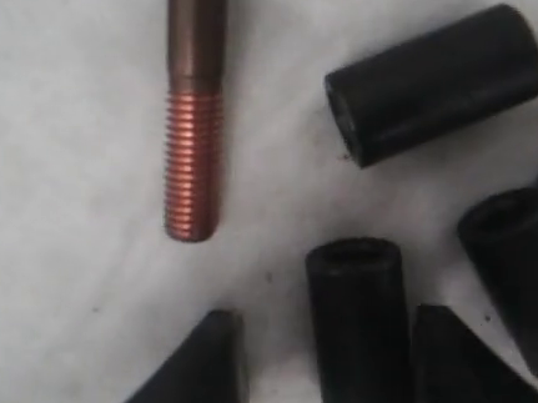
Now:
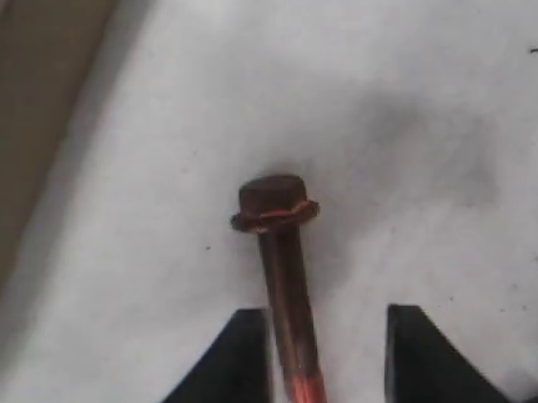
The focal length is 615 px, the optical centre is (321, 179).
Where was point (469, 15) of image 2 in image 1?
out of view
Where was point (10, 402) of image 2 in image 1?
out of view
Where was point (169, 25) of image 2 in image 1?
out of view
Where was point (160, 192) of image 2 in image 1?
out of view
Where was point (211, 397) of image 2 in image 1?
on the gripper
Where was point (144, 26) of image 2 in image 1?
out of view
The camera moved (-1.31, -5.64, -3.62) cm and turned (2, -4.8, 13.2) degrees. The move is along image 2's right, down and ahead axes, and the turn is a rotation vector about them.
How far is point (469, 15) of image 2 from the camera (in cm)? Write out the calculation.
In image 1: out of view, so can't triangulate
Estimated depth ~ 14.4 cm
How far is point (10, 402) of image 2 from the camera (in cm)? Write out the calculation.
In image 1: out of view, so can't triangulate
Estimated depth ~ 14.5 cm
